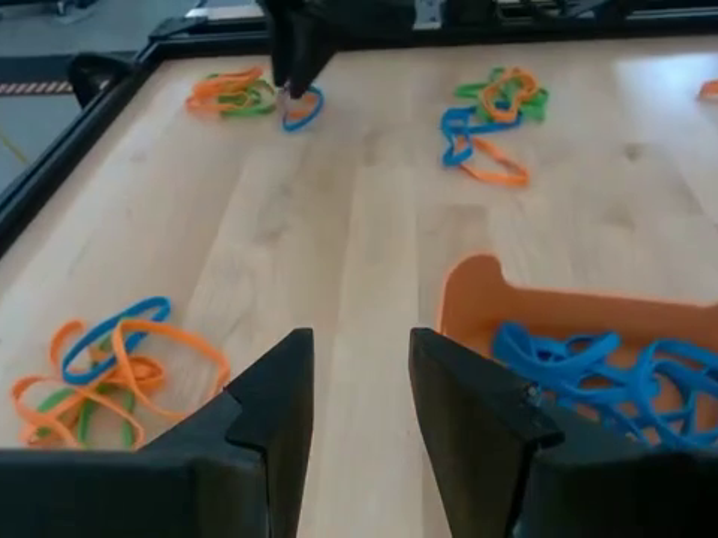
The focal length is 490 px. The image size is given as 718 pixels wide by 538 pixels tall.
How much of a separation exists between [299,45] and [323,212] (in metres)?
0.139

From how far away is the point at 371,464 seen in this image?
0.223 metres

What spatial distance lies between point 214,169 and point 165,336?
0.174m

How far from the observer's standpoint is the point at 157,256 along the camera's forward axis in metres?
0.327

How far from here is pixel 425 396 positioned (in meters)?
0.096

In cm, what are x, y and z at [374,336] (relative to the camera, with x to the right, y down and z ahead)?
(0.8, 3.8, 27.4)

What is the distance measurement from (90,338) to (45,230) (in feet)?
0.476

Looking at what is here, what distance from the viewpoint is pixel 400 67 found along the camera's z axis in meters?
0.515

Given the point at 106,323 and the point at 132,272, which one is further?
the point at 132,272

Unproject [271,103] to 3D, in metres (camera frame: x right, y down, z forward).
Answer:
(-0.086, -0.162, 0.469)

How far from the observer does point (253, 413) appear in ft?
0.213

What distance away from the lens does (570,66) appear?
0.496 meters

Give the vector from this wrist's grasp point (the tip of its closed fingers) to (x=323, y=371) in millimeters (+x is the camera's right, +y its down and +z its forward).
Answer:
(-20, 35, 148)

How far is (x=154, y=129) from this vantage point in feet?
1.493

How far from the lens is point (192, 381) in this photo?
25.6 cm

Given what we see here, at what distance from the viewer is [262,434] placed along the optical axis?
0.060 m

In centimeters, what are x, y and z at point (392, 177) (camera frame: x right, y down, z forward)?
(2.5, -7.1, 38.0)

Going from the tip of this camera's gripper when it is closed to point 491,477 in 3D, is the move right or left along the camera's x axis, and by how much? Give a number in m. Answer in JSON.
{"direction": "right", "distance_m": 0.018}

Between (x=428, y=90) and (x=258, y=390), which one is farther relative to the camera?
(x=428, y=90)

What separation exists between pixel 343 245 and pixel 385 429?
0.133m

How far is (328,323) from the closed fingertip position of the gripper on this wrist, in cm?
17.3

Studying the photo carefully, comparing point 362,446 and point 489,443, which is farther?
point 362,446

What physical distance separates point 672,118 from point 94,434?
18.93 inches

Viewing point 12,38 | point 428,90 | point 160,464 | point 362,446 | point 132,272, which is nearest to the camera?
point 160,464

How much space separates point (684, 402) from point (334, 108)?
360mm

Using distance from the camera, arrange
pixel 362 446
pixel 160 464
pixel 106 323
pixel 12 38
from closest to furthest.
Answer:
1. pixel 160 464
2. pixel 362 446
3. pixel 106 323
4. pixel 12 38

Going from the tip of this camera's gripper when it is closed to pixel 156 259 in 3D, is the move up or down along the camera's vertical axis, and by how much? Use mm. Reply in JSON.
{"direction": "up", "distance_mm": 27}
